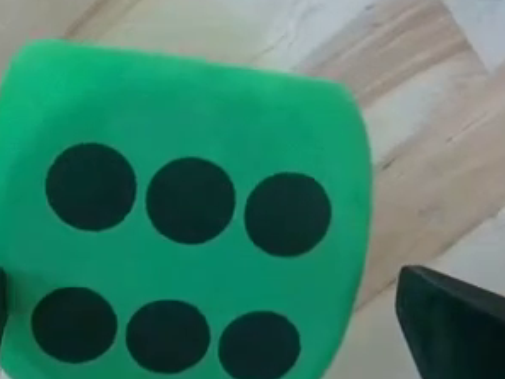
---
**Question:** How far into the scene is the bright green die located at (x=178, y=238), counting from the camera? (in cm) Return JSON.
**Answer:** {"value_cm": 10.2}

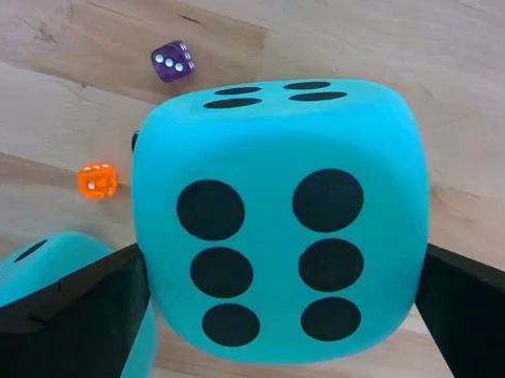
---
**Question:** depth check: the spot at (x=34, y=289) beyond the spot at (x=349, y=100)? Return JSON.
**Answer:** {"value": true}

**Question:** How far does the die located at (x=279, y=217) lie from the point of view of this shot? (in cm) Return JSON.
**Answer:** {"value_cm": 8.6}

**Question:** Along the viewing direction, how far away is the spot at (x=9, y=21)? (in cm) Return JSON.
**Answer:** {"value_cm": 14.4}

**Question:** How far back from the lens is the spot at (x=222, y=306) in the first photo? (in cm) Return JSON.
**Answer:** {"value_cm": 10.7}

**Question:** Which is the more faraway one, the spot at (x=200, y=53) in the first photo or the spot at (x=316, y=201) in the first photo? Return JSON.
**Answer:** {"value": "spot at (x=200, y=53) in the first photo"}

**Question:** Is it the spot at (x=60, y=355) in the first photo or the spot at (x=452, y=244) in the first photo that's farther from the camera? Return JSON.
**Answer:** {"value": "spot at (x=452, y=244) in the first photo"}

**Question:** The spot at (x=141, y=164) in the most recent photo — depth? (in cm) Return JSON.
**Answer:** {"value_cm": 8.7}

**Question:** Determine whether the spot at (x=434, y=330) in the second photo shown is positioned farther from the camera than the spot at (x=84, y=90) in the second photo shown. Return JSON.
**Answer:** {"value": false}

